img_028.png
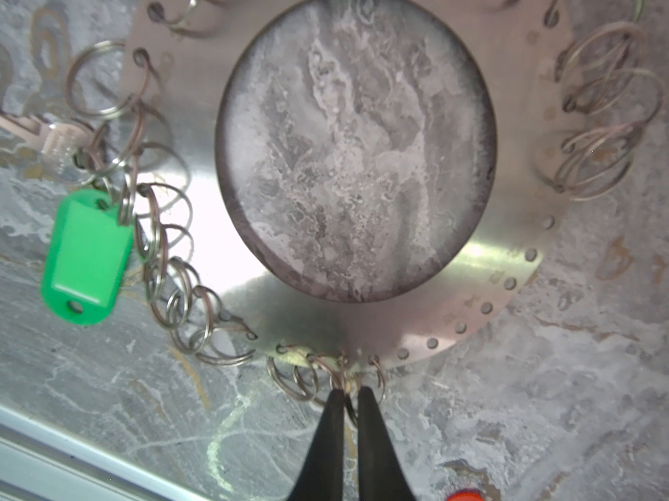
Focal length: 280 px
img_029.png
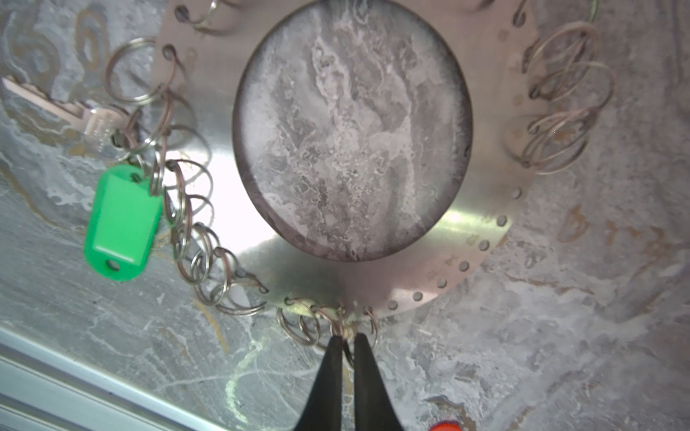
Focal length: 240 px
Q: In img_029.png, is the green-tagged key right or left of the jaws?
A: Left.
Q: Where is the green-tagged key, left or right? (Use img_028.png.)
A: Left.
